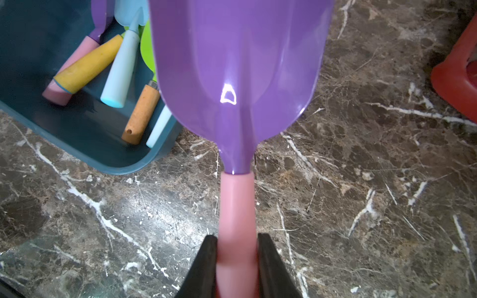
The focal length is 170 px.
**Question:** How long is the wooden handle located at (149, 96), as best you can tell (cm)?
**Answer:** It comes to about 7.8 cm.

**Question:** depth of the purple shovel located at (53, 93)
Measure in cm.
**Answer:** Estimated at 22.6 cm.

